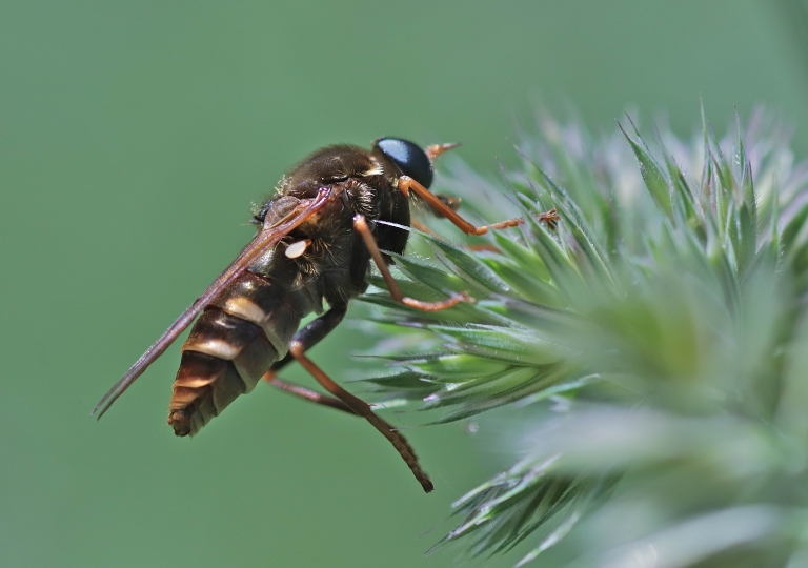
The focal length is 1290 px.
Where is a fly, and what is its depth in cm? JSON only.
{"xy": [301, 280], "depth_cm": 5.3}
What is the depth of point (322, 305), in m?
0.055
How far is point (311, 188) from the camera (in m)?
0.055
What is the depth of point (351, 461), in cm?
7.4
